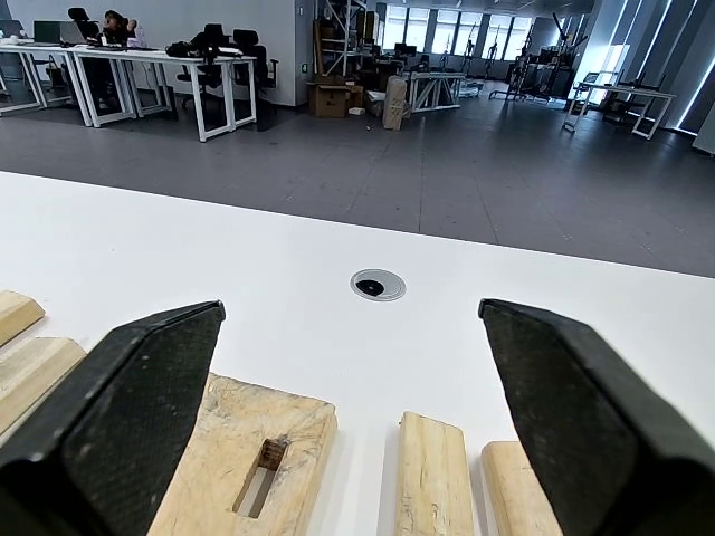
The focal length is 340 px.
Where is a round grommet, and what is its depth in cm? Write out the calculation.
Pixel: (378, 285)
Endpoints: (351, 285), (404, 285)
Size in the image = 404 - 351 = 53 px
True size ≈ 5.8 cm
Distance from the camera = focal length × true size / size in the image = 340 × 5.8 / 53 = 37.2 cm
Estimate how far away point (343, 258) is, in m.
0.398
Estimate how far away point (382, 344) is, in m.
0.291
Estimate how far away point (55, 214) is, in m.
0.433
